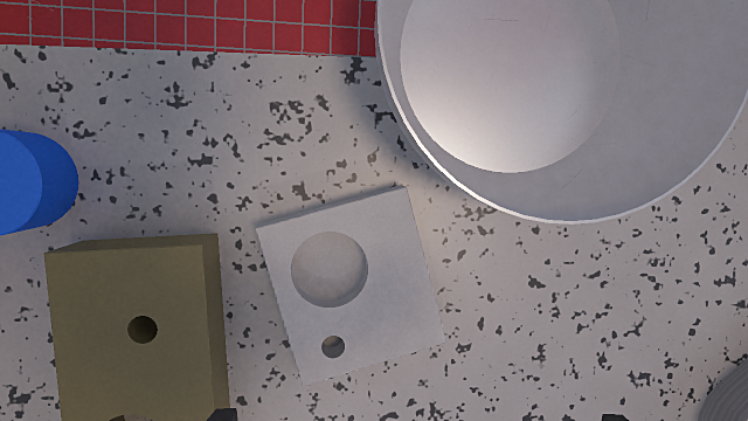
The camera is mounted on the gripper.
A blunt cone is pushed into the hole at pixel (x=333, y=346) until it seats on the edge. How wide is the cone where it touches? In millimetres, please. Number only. 11
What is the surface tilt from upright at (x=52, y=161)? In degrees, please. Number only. 0
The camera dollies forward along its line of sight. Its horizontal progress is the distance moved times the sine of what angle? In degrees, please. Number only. 8
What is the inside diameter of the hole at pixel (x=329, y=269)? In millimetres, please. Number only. 36
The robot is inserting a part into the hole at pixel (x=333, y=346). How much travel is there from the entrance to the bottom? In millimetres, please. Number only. 15
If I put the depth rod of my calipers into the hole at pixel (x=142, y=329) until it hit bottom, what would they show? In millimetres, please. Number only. 21
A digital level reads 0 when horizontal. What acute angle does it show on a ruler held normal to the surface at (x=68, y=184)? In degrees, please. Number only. 0
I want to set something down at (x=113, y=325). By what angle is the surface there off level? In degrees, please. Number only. 0
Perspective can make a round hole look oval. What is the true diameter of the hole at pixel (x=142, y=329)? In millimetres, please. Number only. 12
